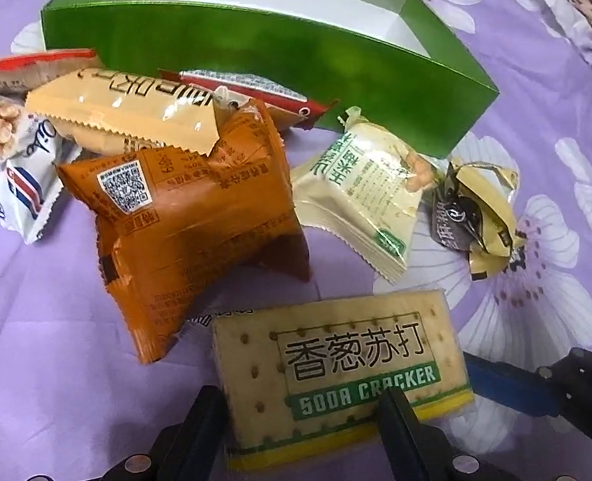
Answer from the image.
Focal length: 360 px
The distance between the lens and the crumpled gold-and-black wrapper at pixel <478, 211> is 17 centimetres.
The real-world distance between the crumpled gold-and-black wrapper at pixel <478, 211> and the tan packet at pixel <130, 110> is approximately 17 centimetres.
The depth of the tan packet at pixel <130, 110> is 11 centimetres.
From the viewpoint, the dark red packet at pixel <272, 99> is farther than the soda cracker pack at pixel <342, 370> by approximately 4 centimetres.
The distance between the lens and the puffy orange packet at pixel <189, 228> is 10 centimetres.
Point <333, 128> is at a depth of 23 centimetres.
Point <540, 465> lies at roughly 14 centimetres from the camera.
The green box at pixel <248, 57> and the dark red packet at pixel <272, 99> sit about 4 centimetres from each other.
